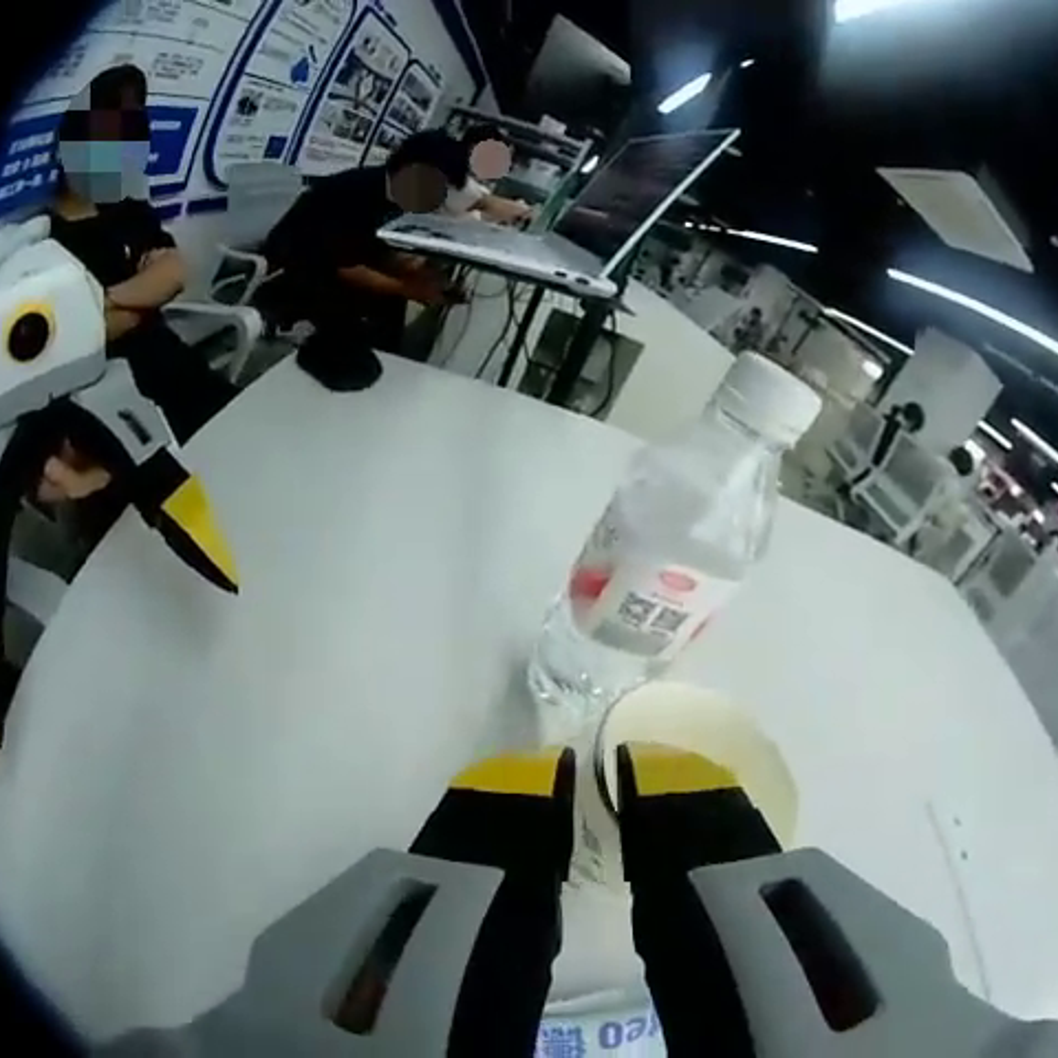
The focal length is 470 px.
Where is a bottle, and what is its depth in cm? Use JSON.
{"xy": [673, 545], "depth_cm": 15.0}
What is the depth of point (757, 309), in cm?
452.4
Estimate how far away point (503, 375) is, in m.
1.497
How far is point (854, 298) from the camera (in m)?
3.854
